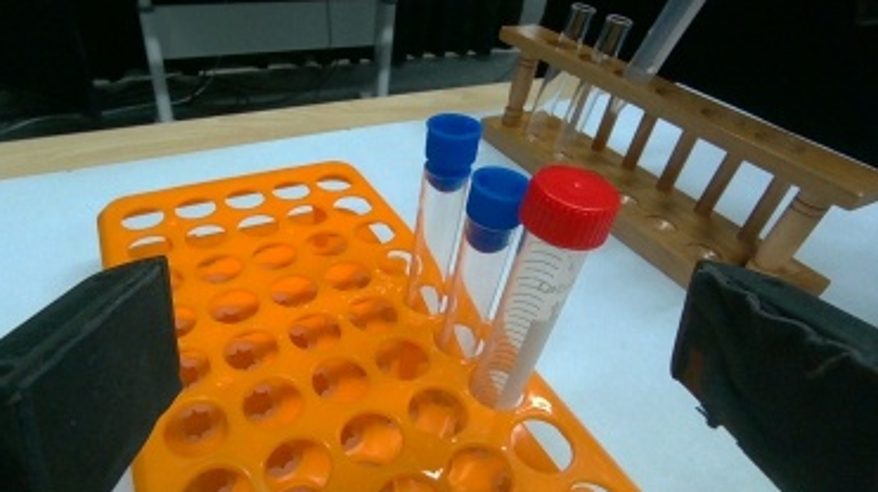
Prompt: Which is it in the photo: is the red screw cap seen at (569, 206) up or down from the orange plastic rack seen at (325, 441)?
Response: up

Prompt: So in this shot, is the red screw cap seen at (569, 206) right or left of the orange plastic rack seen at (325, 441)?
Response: right

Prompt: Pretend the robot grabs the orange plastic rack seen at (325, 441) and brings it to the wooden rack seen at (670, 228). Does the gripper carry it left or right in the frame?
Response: right

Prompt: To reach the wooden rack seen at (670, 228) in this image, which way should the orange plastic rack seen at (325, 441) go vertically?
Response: up

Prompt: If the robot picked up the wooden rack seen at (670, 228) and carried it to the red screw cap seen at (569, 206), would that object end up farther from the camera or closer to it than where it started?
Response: closer

